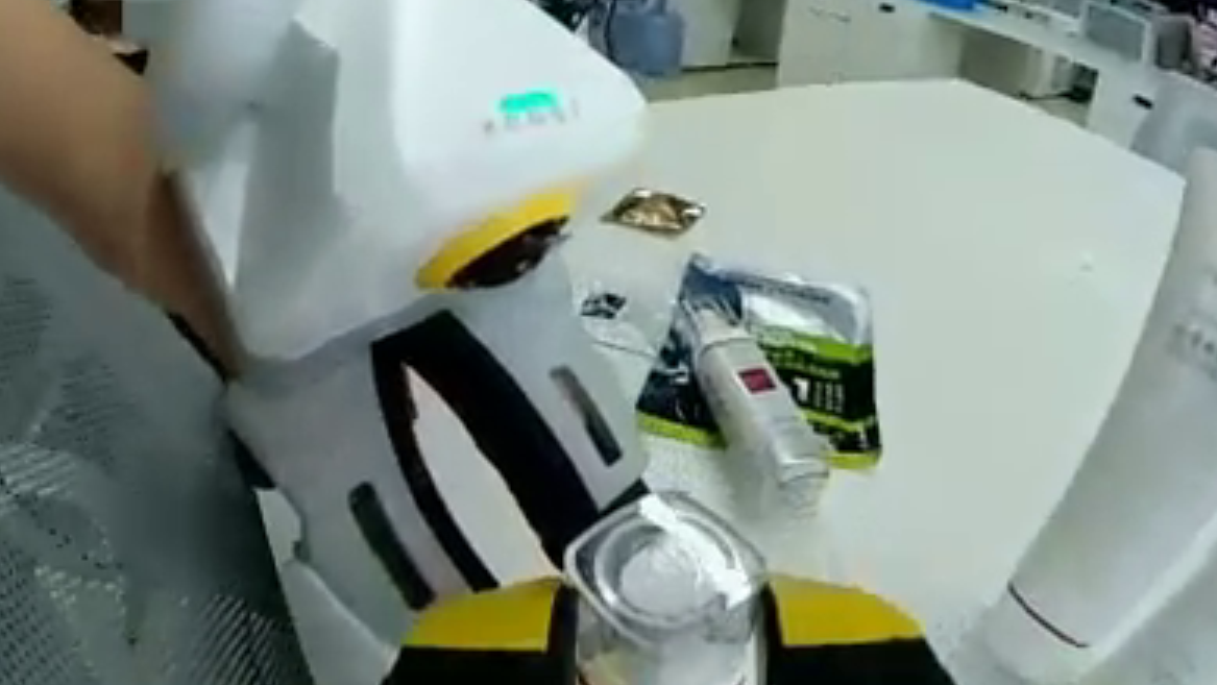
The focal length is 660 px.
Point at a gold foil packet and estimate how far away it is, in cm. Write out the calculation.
Pixel: (652, 211)
Edges: (616, 202), (695, 222)
Size in pixels = sqrt((695 - 616)^2 + (222 - 202)^2) = 81 px
Physical size ≈ 6.2 cm
Depth = focal length * physical size / size in pixels = 660 * 6.2 / 81 = 50.5 cm
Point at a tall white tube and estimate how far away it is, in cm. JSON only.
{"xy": [1177, 420], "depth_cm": 13.3}
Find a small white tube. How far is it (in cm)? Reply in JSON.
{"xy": [749, 389], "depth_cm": 27.7}
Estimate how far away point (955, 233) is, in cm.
50.3
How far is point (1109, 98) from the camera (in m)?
1.806
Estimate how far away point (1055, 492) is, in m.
0.267
